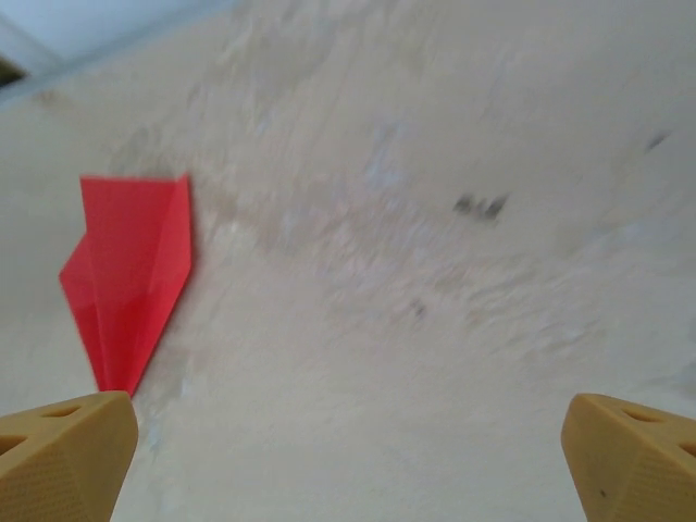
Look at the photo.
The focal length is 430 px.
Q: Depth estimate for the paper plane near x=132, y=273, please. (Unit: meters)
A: 0.340 meters.
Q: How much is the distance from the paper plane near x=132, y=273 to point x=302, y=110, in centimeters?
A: 19.0 centimeters.
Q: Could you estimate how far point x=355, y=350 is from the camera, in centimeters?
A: 27.3 centimeters.
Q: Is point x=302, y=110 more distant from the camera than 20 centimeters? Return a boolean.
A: True
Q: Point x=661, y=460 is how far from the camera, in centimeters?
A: 6.6 centimeters.
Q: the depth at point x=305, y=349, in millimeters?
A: 286 millimeters.
